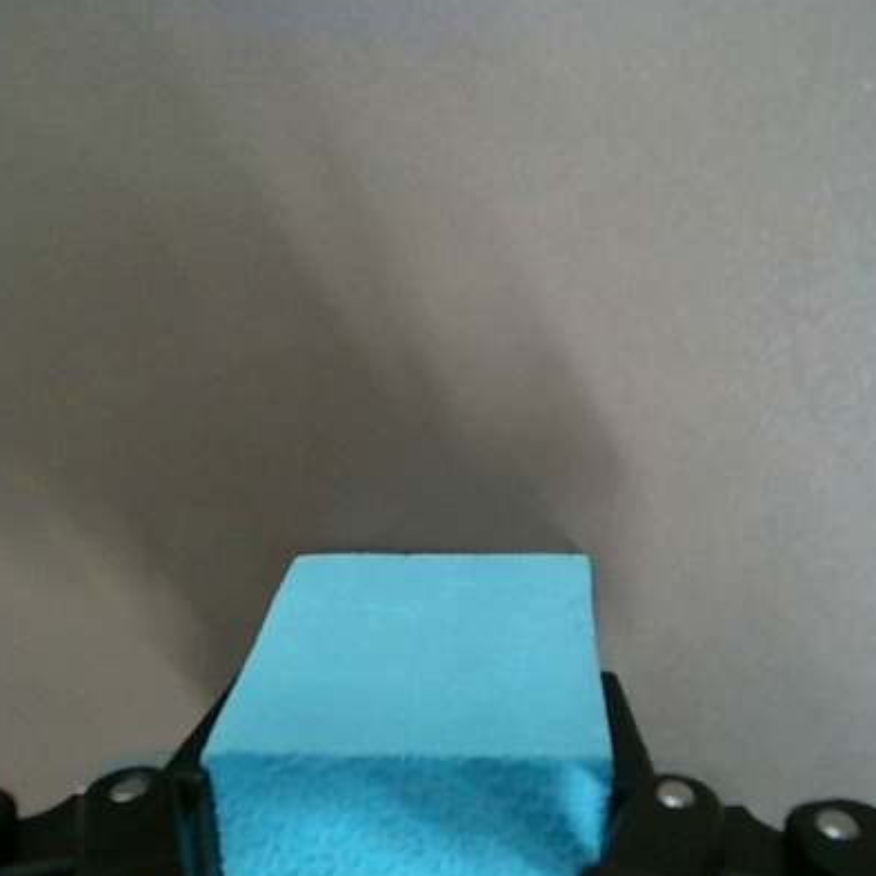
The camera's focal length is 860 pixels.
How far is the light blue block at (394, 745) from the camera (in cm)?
11.8
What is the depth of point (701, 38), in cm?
14.0
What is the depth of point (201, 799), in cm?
12.0
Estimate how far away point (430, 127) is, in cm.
14.9
